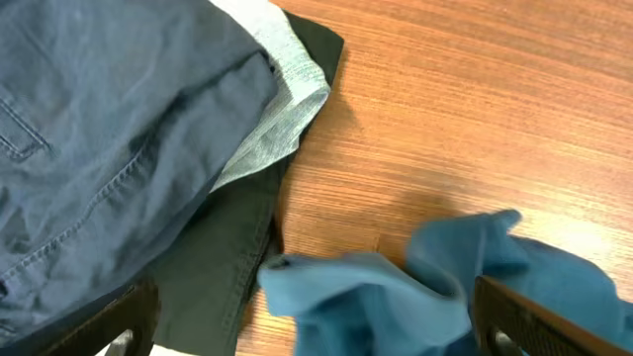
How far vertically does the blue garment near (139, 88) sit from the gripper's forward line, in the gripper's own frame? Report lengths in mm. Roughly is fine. up by 45 mm
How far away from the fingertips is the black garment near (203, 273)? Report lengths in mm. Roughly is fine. 159 mm
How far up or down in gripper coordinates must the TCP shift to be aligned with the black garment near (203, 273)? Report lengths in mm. down by 89 mm
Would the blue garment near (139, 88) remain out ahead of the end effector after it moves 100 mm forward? no
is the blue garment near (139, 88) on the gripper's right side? no
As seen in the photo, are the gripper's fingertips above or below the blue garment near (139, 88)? below
